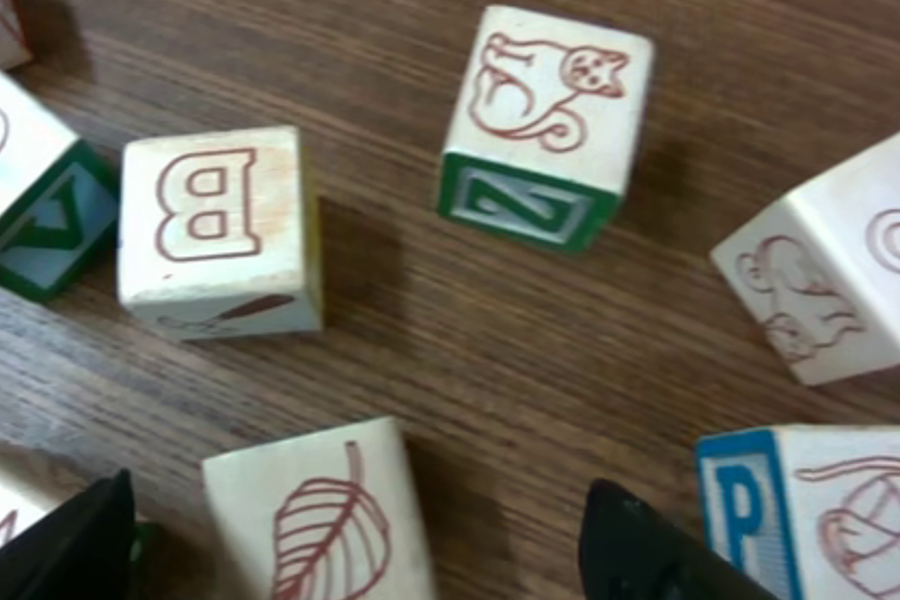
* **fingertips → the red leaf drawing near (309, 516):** 0.7 centimetres.
